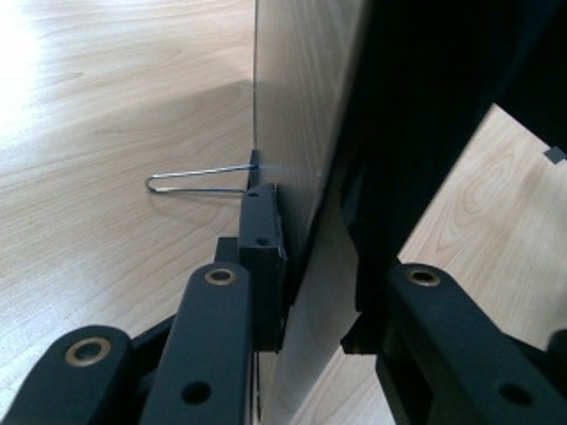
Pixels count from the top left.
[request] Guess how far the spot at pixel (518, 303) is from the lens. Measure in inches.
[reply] 13.0 in.
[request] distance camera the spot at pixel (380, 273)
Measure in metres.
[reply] 0.069 m.
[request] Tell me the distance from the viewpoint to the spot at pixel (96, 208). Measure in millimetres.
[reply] 224 mm.
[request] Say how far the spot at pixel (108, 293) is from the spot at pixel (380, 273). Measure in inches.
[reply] 6.8 in.
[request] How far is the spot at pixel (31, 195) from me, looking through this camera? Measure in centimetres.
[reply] 21.1 cm.
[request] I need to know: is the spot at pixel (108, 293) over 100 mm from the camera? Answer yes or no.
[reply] Yes.
